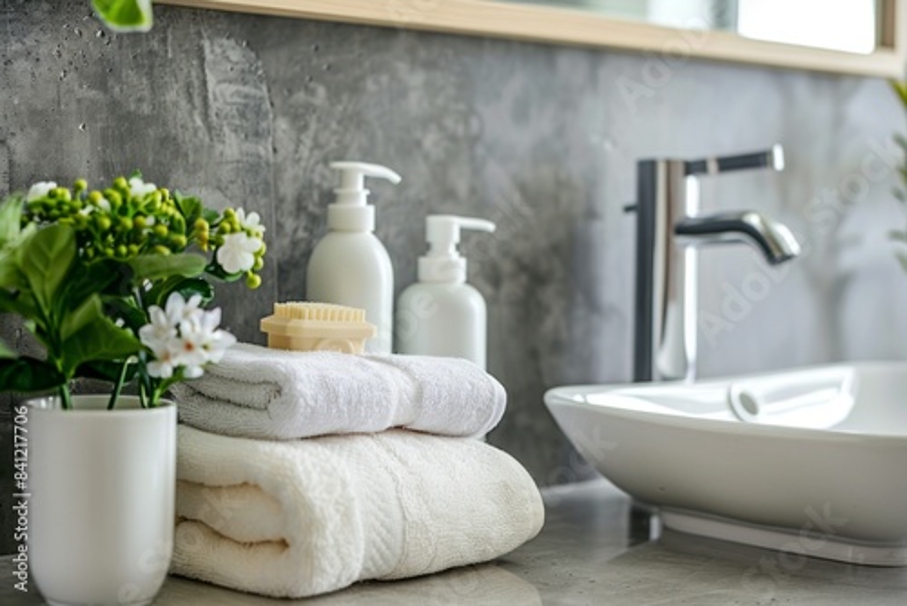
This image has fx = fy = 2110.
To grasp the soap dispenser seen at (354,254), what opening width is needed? ~0.2 ft.
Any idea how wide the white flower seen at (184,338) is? ~0.2 ft.
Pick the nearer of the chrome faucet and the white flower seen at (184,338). The white flower.
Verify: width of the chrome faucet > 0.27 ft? Yes.
